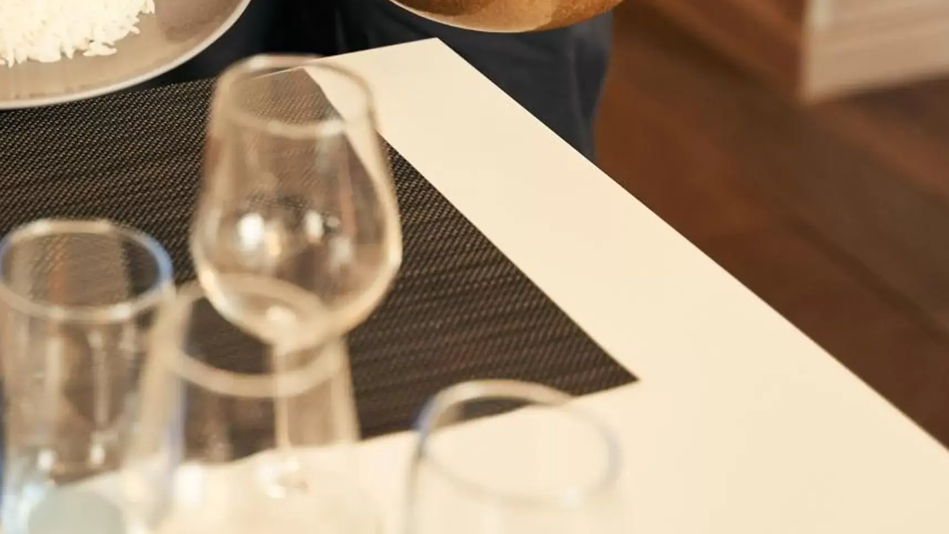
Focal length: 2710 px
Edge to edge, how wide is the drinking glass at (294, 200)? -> 7.2 cm.
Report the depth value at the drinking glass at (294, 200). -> 98.4 cm.
